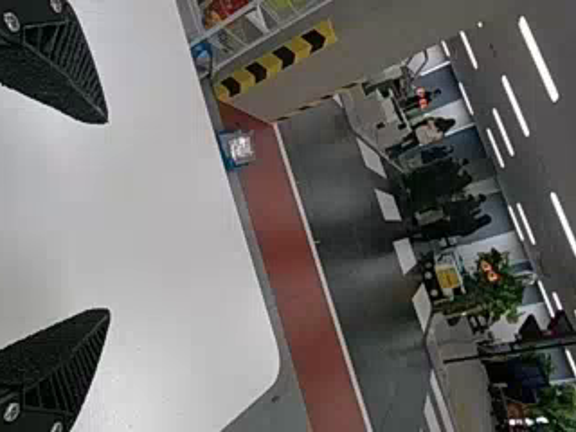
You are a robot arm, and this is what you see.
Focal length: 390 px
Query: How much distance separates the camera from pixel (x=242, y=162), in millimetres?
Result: Around 2248 mm
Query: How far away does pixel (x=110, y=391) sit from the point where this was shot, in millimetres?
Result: Around 269 mm
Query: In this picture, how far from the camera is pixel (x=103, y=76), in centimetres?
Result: Around 36.7 cm
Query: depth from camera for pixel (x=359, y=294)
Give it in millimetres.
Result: Around 3828 mm
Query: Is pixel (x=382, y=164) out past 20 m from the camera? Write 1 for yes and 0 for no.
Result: 0
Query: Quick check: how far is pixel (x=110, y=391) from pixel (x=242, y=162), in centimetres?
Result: Around 203.1 cm
